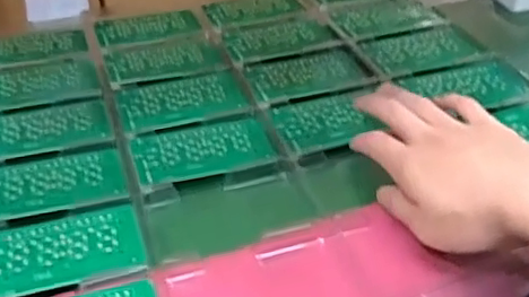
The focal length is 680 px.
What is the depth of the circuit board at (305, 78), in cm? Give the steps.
Opposite edges: (251, 86), (360, 65)
Real span ≈ 10.1 cm
Span in the image = √((360 - 251)² + (86 - 65)²) = 111 px
Depth = focal length · real span / span in the image = 680 · 10.1 / 111 = 61.9 cm
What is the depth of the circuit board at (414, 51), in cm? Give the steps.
Opposite edges: (373, 63), (476, 41)
Real span ≈ 10.2 cm
Span in the image = √((476 - 373)² + (63 - 41)²) = 105 px
Depth = focal length · real span / span in the image = 680 · 10.2 / 105 = 66.1 cm
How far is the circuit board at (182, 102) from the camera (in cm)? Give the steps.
Opposite edges: (120, 113), (241, 89)
Real span ≈ 10.8 cm
Span in the image = √((241 - 120)² + (113 - 89)²) = 123 px
Depth = focal length · real span / span in the image = 680 · 10.8 / 123 = 59.7 cm
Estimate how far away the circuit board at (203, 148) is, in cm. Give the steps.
Opposite edges: (134, 165), (270, 140)
Real span ≈ 10.8 cm
Span in the image = √((270 - 134)² + (165 - 140)²) = 138 px
Depth = focal length · real span / span in the image = 680 · 10.8 / 138 = 53.2 cm
